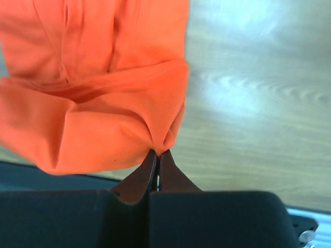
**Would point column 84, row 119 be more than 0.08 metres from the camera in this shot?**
yep

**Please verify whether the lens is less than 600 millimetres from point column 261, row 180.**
yep

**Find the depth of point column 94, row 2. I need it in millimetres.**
238 millimetres

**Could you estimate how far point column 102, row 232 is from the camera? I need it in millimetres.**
36 millimetres

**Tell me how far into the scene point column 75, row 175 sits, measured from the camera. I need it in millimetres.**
354 millimetres

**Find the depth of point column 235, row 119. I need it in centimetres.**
31.0 centimetres

